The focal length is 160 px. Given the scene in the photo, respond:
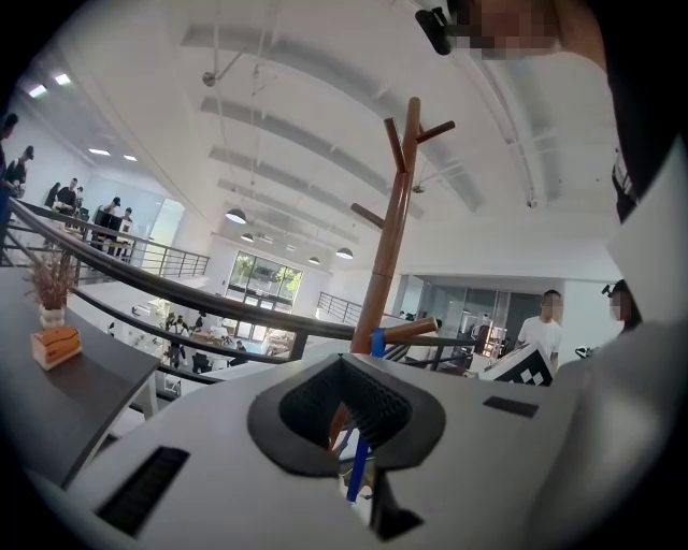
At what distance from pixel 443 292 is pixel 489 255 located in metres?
2.283

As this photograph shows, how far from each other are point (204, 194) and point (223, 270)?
10.091 ft

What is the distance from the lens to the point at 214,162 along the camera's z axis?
3352 mm

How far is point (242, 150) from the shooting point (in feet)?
9.981

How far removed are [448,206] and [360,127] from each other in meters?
2.556

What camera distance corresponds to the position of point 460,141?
1.666 meters

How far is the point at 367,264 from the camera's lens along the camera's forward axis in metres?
5.809

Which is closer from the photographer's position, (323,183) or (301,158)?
(301,158)

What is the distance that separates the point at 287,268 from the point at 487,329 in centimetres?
699.2

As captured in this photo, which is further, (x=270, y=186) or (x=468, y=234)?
(x=270, y=186)

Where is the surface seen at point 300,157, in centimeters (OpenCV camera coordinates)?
(-93.7, -265.0, 312.3)

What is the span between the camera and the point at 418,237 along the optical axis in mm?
4342

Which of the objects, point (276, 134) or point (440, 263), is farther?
point (440, 263)

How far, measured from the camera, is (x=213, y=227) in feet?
18.176

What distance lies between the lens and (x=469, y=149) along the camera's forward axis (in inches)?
67.89

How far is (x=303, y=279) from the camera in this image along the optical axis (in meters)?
7.059

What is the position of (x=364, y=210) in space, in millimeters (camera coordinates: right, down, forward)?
(40, -116, 275)
